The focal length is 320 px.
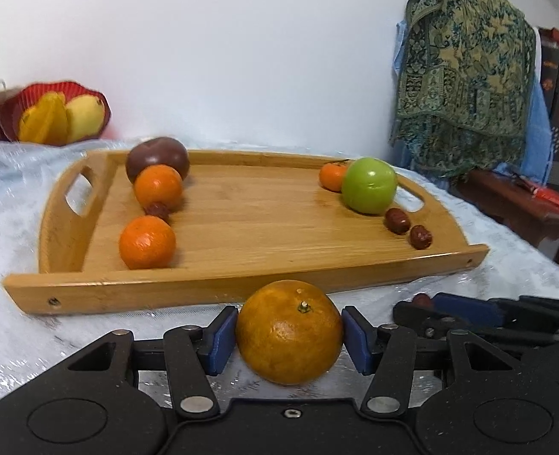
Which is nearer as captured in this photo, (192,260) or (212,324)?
(212,324)

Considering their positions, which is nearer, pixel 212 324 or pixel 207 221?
pixel 212 324

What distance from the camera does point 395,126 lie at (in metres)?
0.78

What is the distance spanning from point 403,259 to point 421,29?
783mm

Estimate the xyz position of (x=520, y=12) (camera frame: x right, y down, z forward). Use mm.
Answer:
(834, -769, 674)

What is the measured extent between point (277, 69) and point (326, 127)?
19.8cm

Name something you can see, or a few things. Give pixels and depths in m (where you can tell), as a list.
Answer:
- desk [4,342]
- wooden tray [251,282]
- orange [289,336]: 0.122 m

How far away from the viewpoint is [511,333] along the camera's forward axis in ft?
0.38

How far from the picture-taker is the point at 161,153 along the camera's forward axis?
285 millimetres

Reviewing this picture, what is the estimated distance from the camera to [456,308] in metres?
0.18

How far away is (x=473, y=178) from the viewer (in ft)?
2.34

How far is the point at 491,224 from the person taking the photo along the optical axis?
44.1 cm

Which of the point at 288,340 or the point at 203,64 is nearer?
the point at 288,340

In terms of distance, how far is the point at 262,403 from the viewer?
0.06 m

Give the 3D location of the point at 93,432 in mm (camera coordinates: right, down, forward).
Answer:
(-37, 39, 45)

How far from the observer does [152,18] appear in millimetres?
535

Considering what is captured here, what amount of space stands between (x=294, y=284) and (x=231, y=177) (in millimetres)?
246

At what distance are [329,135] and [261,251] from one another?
637mm
